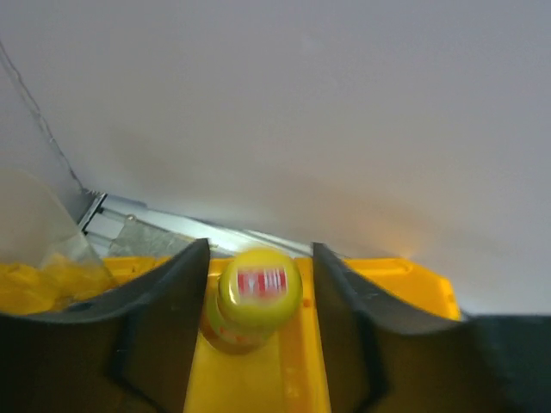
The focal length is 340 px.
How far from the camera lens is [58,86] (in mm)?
225

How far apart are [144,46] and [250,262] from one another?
0.145 m

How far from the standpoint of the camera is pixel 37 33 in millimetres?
192

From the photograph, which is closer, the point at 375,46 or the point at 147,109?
the point at 375,46

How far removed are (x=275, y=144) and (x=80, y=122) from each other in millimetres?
151

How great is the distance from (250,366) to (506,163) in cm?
24.2

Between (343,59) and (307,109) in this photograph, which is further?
(307,109)

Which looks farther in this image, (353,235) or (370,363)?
(353,235)

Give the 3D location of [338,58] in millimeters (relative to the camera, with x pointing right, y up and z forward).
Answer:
(32, 74, 165)

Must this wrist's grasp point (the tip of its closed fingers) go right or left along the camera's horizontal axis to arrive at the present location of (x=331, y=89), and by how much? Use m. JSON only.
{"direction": "right", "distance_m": 0.037}

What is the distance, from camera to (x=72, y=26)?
18.5 centimetres

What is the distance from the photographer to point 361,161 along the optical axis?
22.3 cm

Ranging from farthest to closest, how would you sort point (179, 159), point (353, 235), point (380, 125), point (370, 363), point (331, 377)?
point (353, 235)
point (179, 159)
point (380, 125)
point (331, 377)
point (370, 363)

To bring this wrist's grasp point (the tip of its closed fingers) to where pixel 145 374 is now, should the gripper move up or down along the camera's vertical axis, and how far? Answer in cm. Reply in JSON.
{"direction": "down", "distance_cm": 2.1}

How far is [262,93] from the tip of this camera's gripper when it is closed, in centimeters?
9.7

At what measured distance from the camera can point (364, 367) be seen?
0.061 m

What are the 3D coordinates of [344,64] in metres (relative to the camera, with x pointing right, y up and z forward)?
(0.035, 0.072, 0.167)

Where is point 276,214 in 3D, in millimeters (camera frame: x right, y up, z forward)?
(2, -6, 314)

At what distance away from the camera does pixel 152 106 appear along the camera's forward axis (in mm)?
225

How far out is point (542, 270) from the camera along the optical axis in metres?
0.262

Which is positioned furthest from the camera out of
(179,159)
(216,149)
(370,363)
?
(179,159)

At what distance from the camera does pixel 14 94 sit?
224mm

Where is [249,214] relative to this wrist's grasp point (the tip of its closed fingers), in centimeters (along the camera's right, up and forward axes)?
(-1.8, 1.2, 17.8)

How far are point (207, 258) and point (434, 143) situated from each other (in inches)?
5.63

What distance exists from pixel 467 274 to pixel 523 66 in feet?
0.699

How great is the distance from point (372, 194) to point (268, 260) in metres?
0.153

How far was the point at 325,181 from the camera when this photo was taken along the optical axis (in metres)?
0.252
